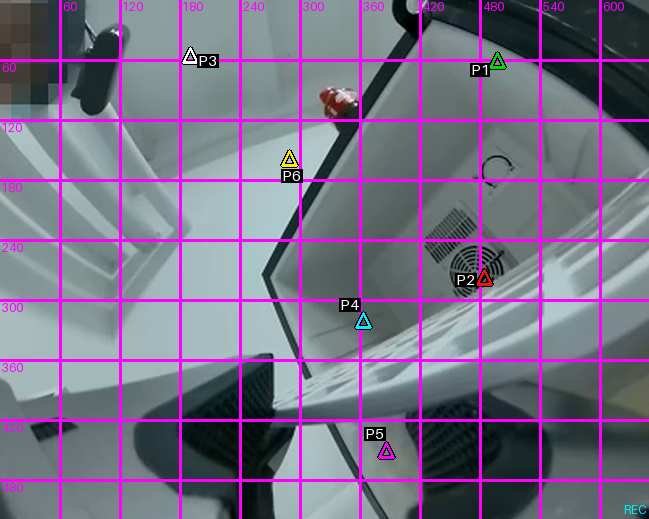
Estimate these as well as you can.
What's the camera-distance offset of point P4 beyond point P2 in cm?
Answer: 10.5 cm
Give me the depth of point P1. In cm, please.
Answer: 11.8 cm
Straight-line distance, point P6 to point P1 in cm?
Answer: 141.7 cm
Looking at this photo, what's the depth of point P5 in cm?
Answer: 27.5 cm
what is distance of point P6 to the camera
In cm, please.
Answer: 141.0 cm
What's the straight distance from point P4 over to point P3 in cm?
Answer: 227.7 cm
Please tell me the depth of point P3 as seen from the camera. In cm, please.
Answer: 141.9 cm
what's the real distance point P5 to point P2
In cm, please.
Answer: 26.5 cm
